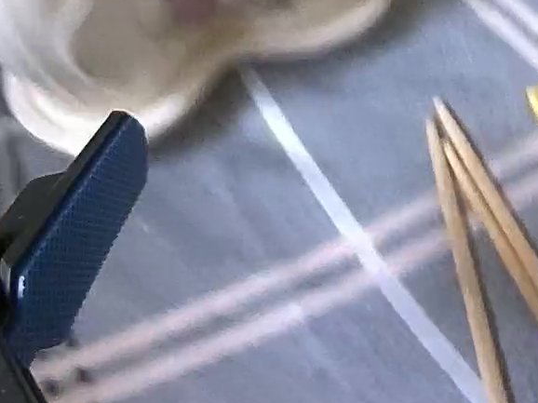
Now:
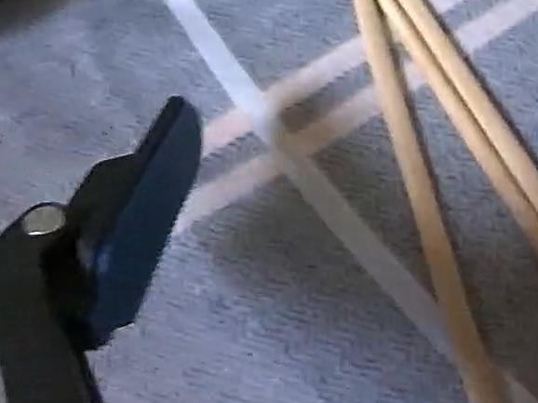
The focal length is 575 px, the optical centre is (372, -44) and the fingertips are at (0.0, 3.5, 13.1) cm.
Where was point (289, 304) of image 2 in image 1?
[373, 377]
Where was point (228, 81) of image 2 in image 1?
[336, 216]
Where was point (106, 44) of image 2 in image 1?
[239, 181]
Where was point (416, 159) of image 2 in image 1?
[472, 280]
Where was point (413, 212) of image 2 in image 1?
[468, 317]
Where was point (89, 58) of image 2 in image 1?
[225, 191]
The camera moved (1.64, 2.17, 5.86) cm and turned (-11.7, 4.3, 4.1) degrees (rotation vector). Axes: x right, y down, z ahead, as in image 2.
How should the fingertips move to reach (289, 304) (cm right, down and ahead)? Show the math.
In image 1: (373, 377)
Lens distortion: too large to triangulate
Depth by eye ~ 11.5 cm
Right of the camera ~ -2.0 cm
Down from the camera ~ 8.1 cm
From the fingertips = (right, down, depth) - fingertips = (-2.0, 8.1, 11.5) - (0.0, 3.5, 13.1) = (-2.0, 4.6, -1.6) cm
Would closing now pinch that exact spot? no
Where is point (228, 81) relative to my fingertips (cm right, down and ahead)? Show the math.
In image 1: (336, 216)
Lens distortion: large, but it has little effect on this depth
Without the rotation = (336, 216) rotated by (11.7, -4.3, -4.1) degrees = (310, 89)
Disparity in x = 310 - 228 = 82 px
Pixels from centre = 310 - 372 = -62 px
Depth = (focal length * move right - pixels from centre * move ahead) / disparity = (575 * 1.64 - (-62) * 5.86) / 82 = (943 - (-363.32)) / 82 = 1306.32 / 82 = 15.9 cm
Right of the camera ~ -4.2 cm
Down from the camera ~ 3.6 cm
From the fingertips = (right, down, depth) - fingertips = (-4.2, 3.6, 15.9) - (0.0, 3.5, 13.1) = (-4.2, 0.1, 2.8) cm
Would closing now pinch that exact spot? no
